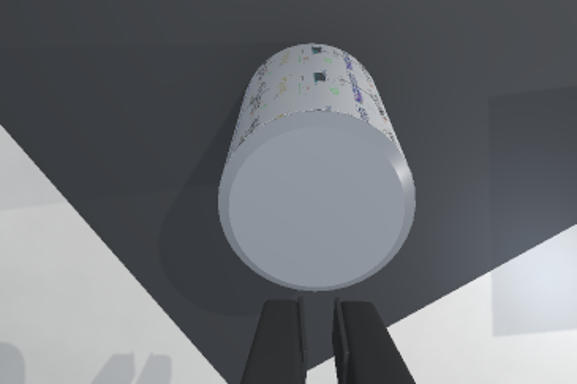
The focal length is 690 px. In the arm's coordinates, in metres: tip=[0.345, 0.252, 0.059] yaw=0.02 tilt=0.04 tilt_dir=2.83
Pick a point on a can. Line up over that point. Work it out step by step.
Can: at (315, 174)
Spot straight below the gripper: (310, 158)
Error right in the picture ≈ 0.002 m
Error up in the picture ≈ -0.006 m
Picture right, in the arm's axes = (cos(yaw), sin(yaw)) = (cos(0.02), sin(0.02)) = (1.000, 0.020)
Picture up, in the arm's axes = (-sin(yaw), cos(yaw)) = (-0.020, 1.000)
Move = error right · picture right + error up · picture up = 0.002 · (1.000, 0.020) + (-0.006) · (-0.020, 1.000) = (0.002, -0.006) m
Target = tip + move = (0.345, 0.252) + (0.002, -0.006) = (0.347, 0.246) m
Distance to move = √(0.002² + (-0.006)²) = 0.006 m
Lined up already (within 0.02 m)? 0.006 < 0.02, so yes
